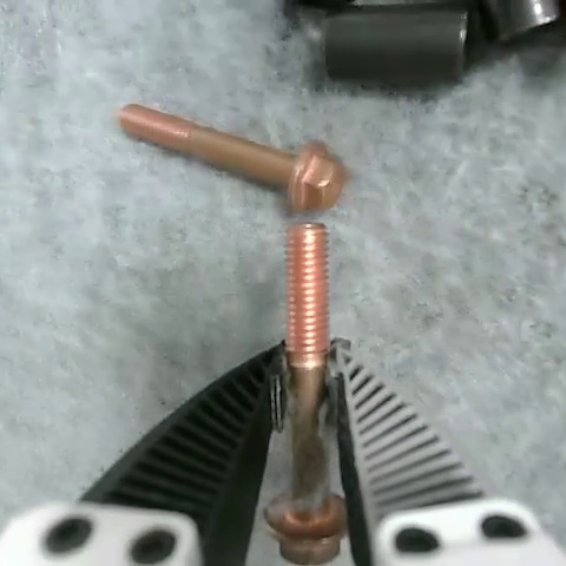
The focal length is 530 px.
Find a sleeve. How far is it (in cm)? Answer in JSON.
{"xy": [396, 46], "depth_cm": 12.8}
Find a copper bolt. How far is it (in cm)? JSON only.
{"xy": [308, 284], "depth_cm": 12.4}
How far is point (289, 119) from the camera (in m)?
0.16
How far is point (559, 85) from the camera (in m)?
0.13
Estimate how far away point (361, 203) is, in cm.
15.6
